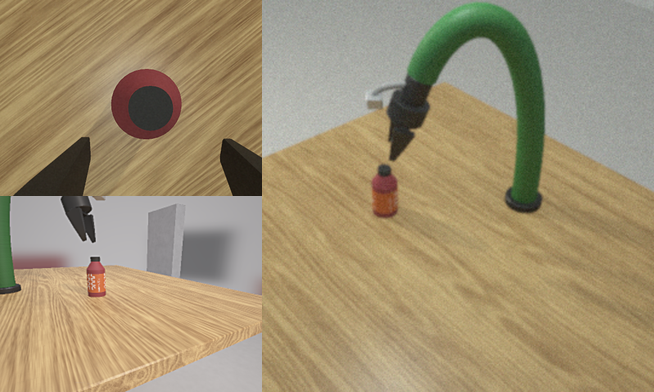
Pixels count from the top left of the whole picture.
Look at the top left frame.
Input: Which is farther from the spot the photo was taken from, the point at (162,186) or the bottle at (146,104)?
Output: the point at (162,186)
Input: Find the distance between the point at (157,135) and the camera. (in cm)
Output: 19.7 cm
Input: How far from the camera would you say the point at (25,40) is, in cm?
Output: 28.0 cm
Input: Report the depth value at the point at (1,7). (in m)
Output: 0.278 m
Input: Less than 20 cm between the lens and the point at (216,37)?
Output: no
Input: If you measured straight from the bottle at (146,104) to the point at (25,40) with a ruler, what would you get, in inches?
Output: 7.4 in
